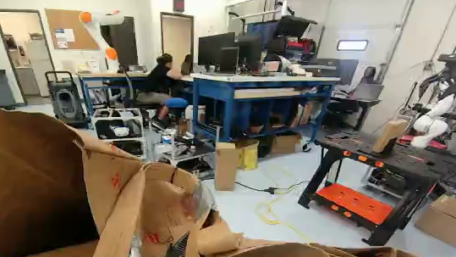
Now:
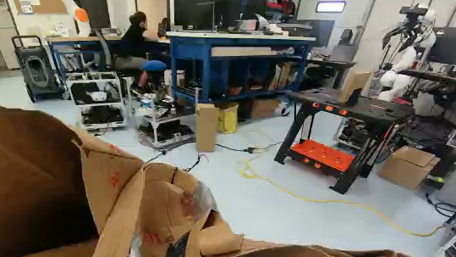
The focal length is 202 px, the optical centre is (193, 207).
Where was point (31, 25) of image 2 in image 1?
[65, 59]
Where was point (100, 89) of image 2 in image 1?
[123, 124]
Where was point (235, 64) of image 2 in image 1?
[257, 102]
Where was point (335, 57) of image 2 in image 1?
[359, 94]
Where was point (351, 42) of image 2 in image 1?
[375, 80]
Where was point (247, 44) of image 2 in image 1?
[270, 86]
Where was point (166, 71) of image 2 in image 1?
[187, 107]
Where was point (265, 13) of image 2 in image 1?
[285, 51]
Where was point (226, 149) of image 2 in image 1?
[246, 188]
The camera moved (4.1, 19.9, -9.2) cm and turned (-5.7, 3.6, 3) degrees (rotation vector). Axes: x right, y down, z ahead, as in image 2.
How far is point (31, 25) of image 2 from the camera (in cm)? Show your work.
Same point in image 1: (65, 59)
Lens distortion: too large to triangulate
Depth ≈ 461.1 cm
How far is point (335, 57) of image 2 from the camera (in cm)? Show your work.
Same point in image 1: (359, 94)
Lens distortion: small
Without the rotation = (359, 94) rotated by (5.7, -3.6, -3) degrees = (342, 64)
Disparity in x = 342 − 335 = 7 px, too small to triangulate
Depth ≈ 337.5 cm
